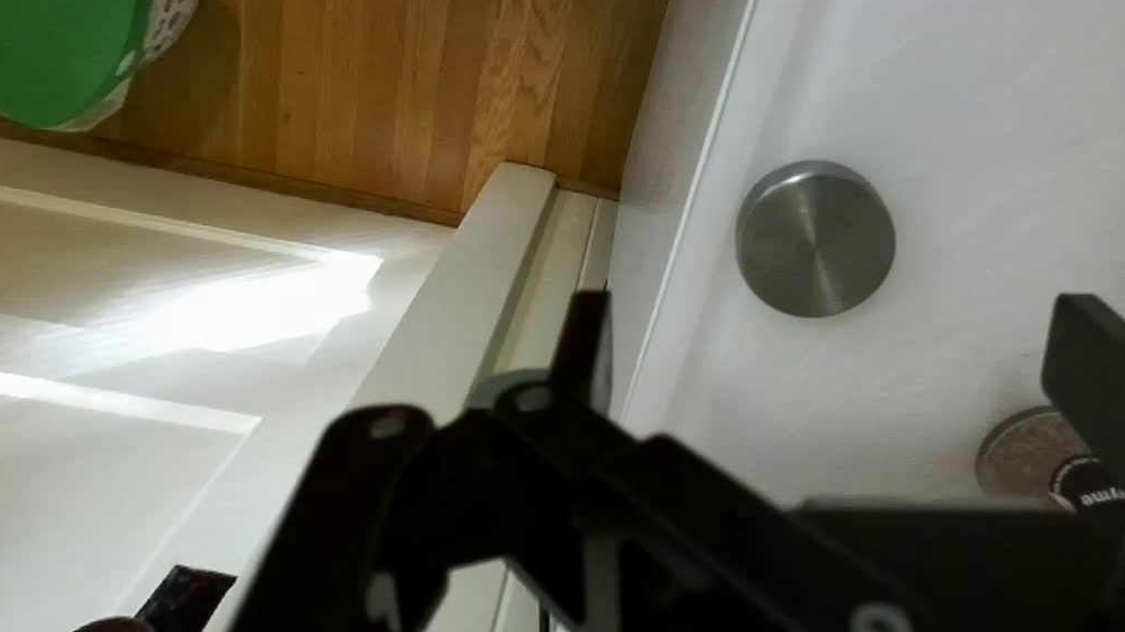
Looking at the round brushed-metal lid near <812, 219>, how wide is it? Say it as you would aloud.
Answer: Four centimetres
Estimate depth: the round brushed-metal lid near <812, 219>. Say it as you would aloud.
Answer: Twenty-three centimetres
